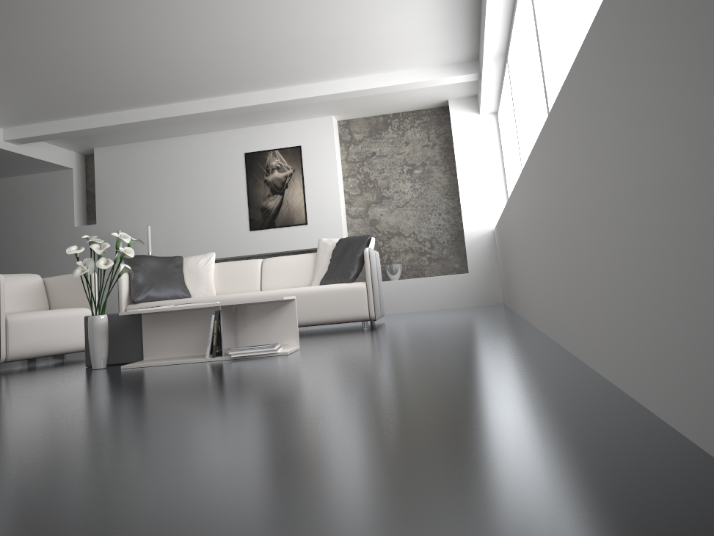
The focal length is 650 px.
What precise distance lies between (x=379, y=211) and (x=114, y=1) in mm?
4358

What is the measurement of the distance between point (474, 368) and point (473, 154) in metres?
5.64

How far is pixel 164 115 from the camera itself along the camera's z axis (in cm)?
691

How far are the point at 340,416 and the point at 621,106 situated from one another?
1.01 meters

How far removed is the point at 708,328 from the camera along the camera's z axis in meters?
0.99

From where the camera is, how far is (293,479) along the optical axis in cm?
118

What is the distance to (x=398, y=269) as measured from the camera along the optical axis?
7820 millimetres

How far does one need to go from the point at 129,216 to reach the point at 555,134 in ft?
23.6

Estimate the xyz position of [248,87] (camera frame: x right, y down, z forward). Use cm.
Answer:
(-113, -187, 658)

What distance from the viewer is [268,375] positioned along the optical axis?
275 centimetres

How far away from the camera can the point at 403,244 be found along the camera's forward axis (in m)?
8.04

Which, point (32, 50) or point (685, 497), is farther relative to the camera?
point (32, 50)

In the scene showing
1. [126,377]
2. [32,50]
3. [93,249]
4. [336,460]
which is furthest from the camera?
[32,50]

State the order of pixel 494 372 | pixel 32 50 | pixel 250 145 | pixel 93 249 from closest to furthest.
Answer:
pixel 494 372
pixel 93 249
pixel 32 50
pixel 250 145

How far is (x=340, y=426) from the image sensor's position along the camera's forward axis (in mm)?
1578

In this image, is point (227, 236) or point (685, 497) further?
point (227, 236)

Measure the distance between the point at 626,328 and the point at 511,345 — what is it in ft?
4.85

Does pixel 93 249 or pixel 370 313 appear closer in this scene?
pixel 93 249

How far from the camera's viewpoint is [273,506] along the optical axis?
1.04m

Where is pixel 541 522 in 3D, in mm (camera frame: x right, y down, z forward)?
(236, 321, 866)

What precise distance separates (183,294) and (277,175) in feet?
8.44

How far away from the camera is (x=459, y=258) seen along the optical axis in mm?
7933

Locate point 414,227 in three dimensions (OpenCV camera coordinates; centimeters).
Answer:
(71, -50, 803)
